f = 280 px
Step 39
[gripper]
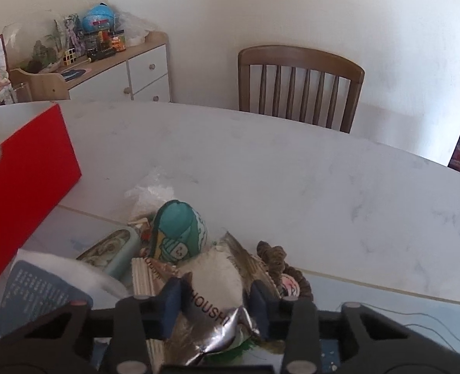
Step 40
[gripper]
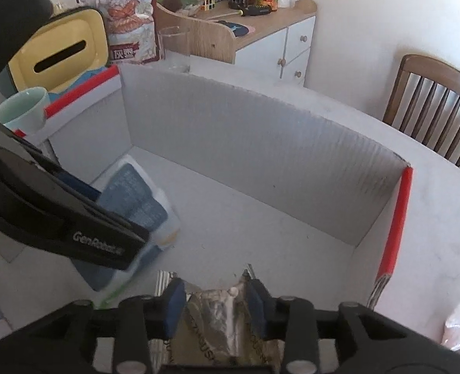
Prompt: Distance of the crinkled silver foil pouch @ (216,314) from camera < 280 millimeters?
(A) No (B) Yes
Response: (B)

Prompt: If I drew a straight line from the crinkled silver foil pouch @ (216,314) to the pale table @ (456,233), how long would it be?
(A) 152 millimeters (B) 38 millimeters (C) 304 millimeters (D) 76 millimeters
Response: (C)

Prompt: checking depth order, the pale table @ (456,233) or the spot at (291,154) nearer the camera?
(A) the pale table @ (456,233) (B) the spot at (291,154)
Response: (B)

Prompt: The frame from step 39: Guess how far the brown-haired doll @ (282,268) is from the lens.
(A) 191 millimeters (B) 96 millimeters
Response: (A)

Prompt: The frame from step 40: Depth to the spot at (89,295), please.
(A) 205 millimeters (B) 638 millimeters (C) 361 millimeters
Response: (A)

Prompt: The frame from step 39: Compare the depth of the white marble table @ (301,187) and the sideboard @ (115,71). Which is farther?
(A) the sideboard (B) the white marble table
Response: (A)

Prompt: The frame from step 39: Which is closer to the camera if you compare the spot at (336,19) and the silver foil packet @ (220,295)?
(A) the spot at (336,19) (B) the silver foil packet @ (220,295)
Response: (B)

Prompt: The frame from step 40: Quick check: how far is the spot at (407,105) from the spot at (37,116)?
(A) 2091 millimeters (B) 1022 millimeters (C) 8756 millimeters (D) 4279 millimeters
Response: (B)

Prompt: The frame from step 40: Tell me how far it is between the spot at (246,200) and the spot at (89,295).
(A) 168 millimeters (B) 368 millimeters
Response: (A)

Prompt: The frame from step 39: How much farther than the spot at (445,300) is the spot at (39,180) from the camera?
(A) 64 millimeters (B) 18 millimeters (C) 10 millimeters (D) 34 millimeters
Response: (A)

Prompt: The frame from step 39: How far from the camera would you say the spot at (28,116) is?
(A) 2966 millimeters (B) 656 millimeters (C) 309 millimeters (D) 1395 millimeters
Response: (C)

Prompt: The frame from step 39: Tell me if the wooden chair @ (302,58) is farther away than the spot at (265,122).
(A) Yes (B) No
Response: (A)

